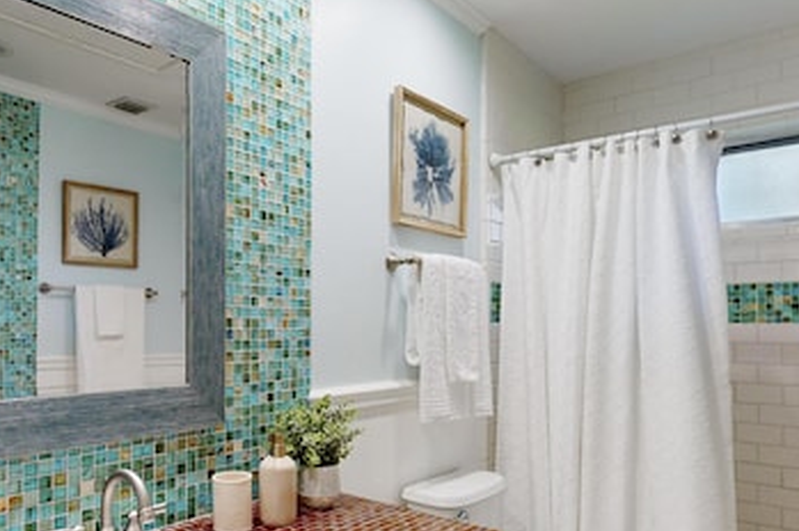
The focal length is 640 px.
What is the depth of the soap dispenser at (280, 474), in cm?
138.6
